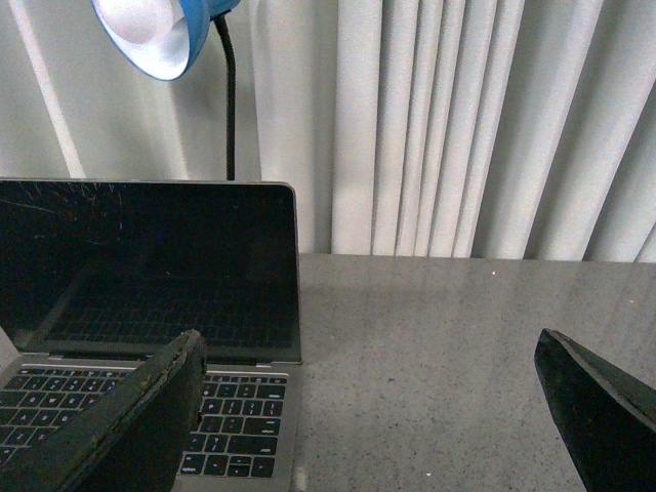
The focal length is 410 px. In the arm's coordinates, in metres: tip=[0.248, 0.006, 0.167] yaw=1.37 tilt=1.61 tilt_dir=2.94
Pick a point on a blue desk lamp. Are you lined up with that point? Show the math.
Blue desk lamp: at (164, 35)
Going straight down, the gripper lands: below the picture
Offset right in the picture ~ -0.148 m
Offset up in the picture ~ 0.317 m
Picture right, in the arm's axes = (cos(yaw), sin(yaw)) = (cos(1.37), sin(1.37)) = (0.199, 0.980)
Picture up, in the arm's axes = (-sin(yaw), cos(yaw)) = (-0.980, 0.199)
Move = offset right * picture right + offset up * picture up = -0.148 * (0.199, 0.980) + 0.317 * (-0.980, 0.199) = (-0.340, -0.082) m
Target = tip + move = (0.248, 0.006) + (-0.340, -0.082) = (-0.092, -0.076) m
Distance to move = sqrt((-0.340)**2 + (-0.082)**2) = 0.350 m
Lined up (within 0.02 m)? 0.350 >= 0.02, so no
